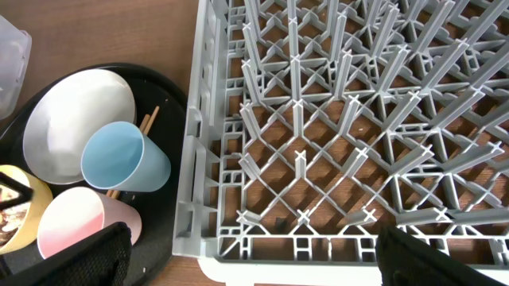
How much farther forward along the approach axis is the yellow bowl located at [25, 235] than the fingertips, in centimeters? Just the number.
16.7
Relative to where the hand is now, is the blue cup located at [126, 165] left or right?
left
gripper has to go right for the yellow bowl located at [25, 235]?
No
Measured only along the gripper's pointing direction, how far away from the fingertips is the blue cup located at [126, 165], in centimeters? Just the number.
21.1
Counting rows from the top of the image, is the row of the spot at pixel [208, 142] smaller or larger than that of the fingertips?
Smaller
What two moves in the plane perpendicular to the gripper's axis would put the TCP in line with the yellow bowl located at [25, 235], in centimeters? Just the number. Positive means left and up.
+28.2, -16.6
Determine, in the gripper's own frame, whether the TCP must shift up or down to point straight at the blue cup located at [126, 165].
down
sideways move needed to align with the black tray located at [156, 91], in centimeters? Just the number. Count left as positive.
+15.1
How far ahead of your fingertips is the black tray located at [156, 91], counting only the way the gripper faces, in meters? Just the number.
0.324
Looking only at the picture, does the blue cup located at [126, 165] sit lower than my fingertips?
No
